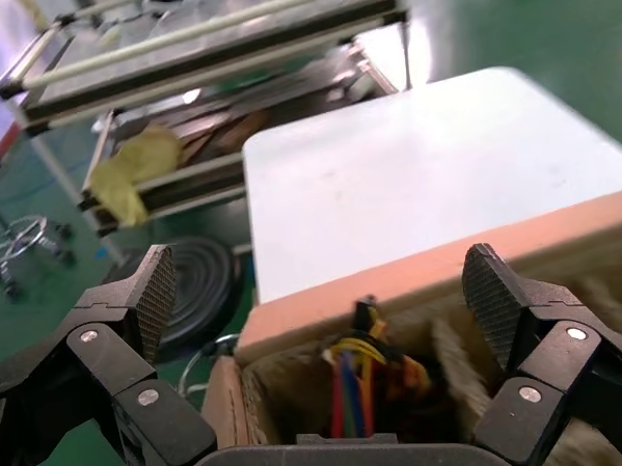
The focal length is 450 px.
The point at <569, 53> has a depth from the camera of 235.5 cm.
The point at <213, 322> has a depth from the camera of 88.5 cm.
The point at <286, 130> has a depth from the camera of 94.9 cm.
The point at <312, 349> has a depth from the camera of 24.7 cm.
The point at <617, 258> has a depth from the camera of 25.9 cm.
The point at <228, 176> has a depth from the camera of 137.4 cm.
